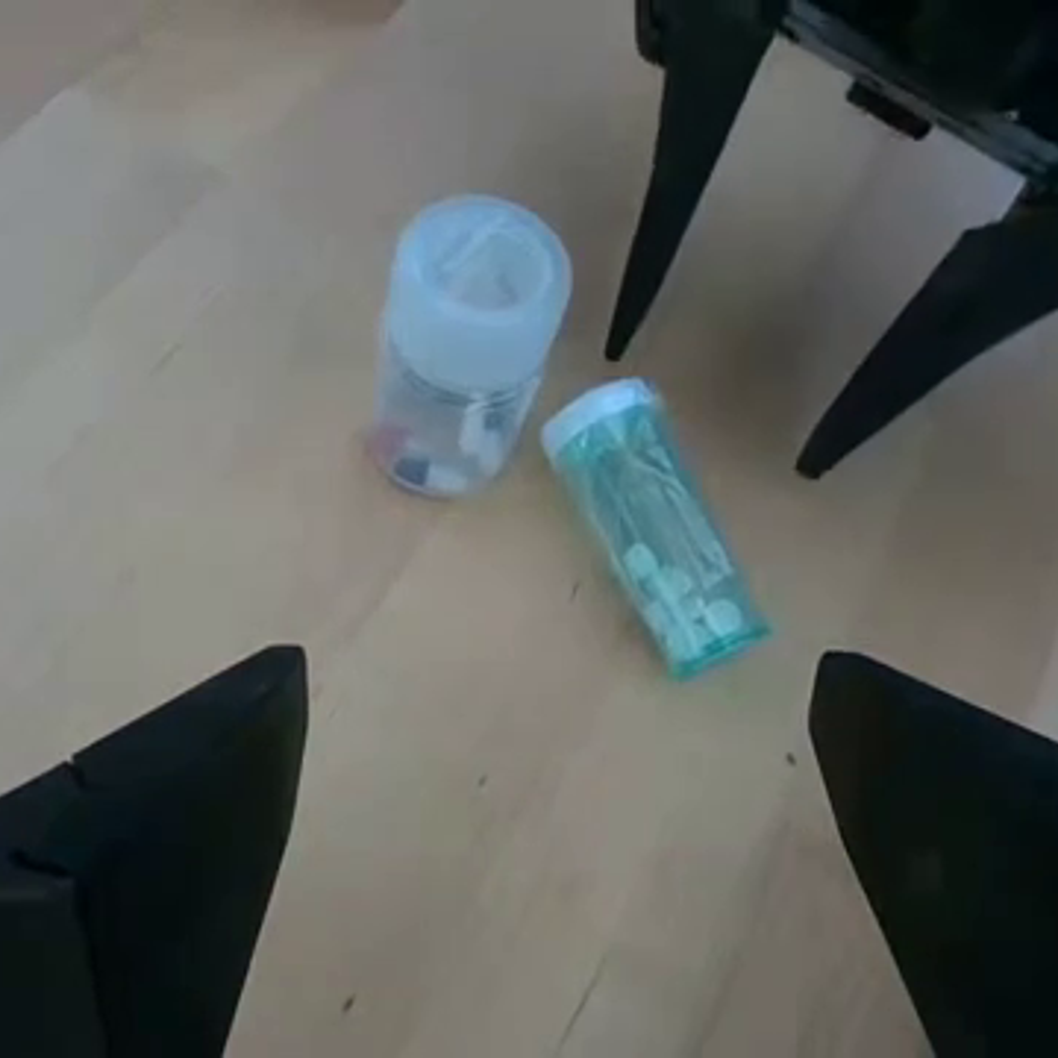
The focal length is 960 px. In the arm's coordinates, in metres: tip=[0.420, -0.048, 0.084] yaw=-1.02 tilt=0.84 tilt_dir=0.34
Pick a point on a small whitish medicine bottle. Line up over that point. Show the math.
Small whitish medicine bottle: at (483, 265)
Where the gripper would land: (430, 834)
Gap right in the picture: about -0.004 m
Gap up in the picture: about 0.085 m
Picture right, in the arm's axes = (cos(yaw), sin(yaw)) = (cos(-1.02), sin(-1.02)) = (0.523, -0.852)
Picture up, in the arm's axes = (-sin(yaw), cos(yaw)) = (0.852, 0.523)
Move = gap right * picture right + gap up * picture up = -0.004 * (0.523, -0.852) + 0.085 * (0.852, 0.523) = (0.070, 0.048) m
New position = tip + move = (0.420, -0.048) + (0.070, 0.048) = (0.490, 0.000) m
Length of the move = sqrt(0.070^2 + 0.048^2) = 0.085 m
Already lined up (within 0.02 m)? 0.085 >= 0.02, so no
